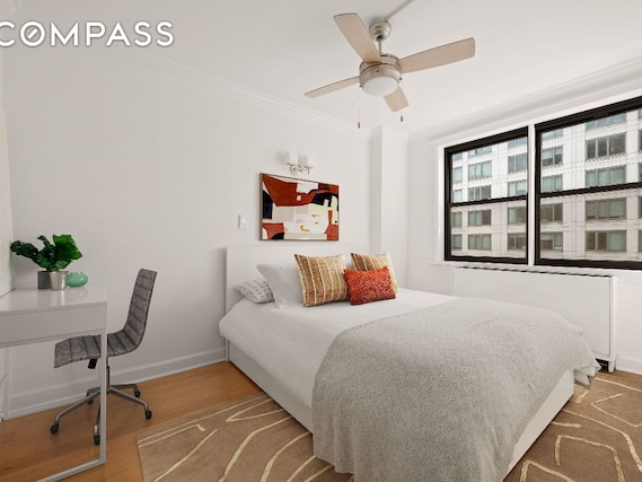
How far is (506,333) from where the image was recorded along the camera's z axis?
5.60 feet

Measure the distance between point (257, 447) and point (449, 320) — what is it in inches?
50.6

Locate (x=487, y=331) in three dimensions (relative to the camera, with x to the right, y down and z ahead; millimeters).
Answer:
(894, 482, 1717)

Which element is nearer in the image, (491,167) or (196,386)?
(196,386)

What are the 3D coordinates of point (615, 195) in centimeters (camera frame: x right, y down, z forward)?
(270, -41, 290)

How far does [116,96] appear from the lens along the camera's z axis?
2505 mm

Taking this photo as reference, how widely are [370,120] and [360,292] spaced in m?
2.23

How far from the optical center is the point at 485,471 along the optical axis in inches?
43.4

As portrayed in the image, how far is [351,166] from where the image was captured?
399 cm

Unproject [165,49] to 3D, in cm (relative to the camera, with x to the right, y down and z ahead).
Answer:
(-115, -143, 247)

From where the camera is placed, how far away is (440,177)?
412 cm

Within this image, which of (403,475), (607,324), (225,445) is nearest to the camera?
(403,475)

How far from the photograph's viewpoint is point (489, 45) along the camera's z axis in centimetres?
233

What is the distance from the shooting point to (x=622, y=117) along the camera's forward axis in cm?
289

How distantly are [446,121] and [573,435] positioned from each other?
3.26m

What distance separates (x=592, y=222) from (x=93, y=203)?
4310 mm

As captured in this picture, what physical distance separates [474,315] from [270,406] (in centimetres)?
146

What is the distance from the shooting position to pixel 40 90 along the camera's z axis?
2.25 metres

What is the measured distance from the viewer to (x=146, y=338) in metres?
2.66

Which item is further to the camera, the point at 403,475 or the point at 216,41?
the point at 216,41

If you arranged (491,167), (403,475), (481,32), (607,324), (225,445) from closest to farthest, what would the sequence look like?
(403,475) → (225,445) → (481,32) → (607,324) → (491,167)

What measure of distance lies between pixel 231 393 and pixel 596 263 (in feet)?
11.2

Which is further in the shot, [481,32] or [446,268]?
[446,268]
